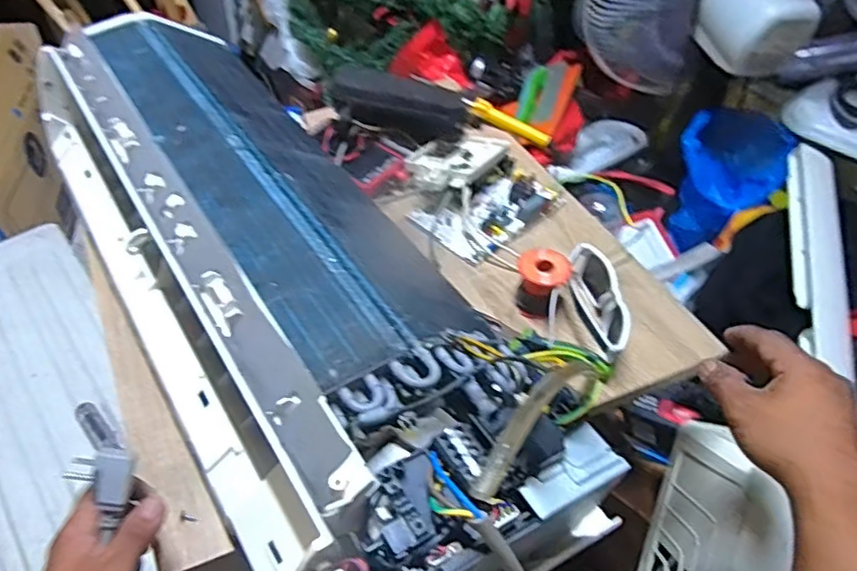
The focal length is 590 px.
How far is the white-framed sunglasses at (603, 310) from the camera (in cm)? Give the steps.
Endpoints: (578, 244), (618, 357)
Physical span ~ 12.7 cm
Apparent span = sqrt((618 - 578)**2 + (357 - 244)**2) = 120 px
Distance = focal length * physical span / apparent span = 590 * 12.7 / 120 = 62.4 cm
